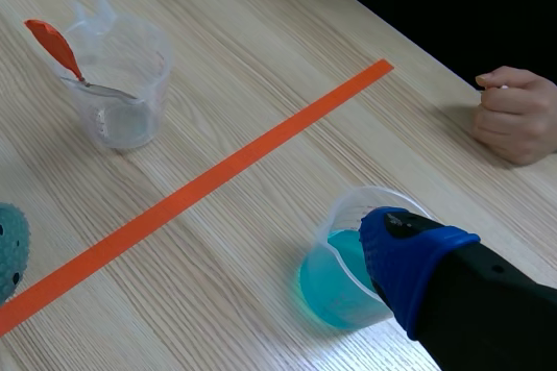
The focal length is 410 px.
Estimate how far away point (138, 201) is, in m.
0.37
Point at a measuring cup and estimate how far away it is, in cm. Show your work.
Position in the image: (121, 50)
Edges: (94, 141), (130, 15)
Size in the image = √((130 - 94)² + (141 - 15)²) = 131 px
Actual size ≈ 11.5 cm
Distance from the camera = focal length × actual size / size in the image = 410 × 11.5 / 131 = 36.0 cm
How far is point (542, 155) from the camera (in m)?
0.45
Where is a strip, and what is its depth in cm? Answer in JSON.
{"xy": [121, 240], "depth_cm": 34.7}
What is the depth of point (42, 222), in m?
0.34
